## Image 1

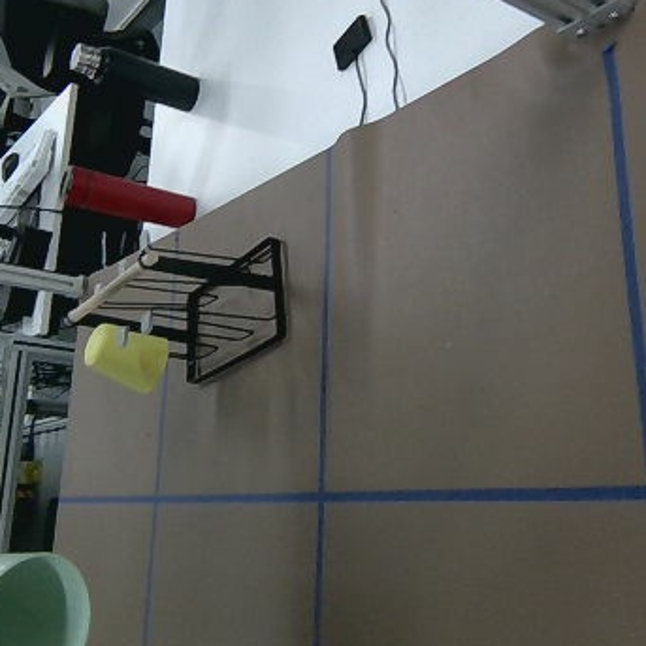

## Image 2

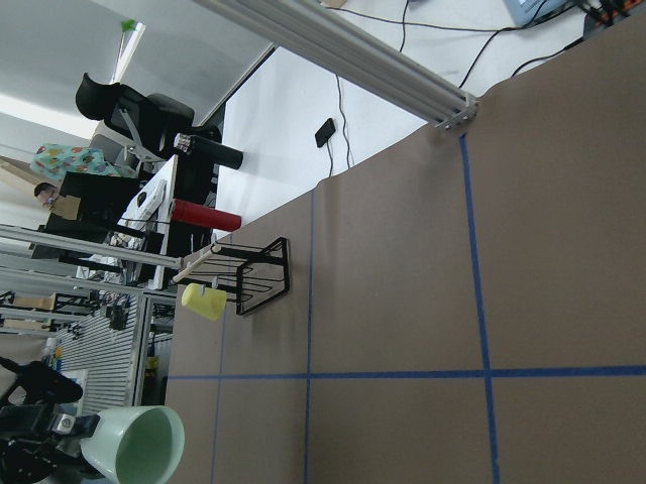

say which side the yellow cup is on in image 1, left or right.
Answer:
left
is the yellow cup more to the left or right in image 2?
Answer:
left
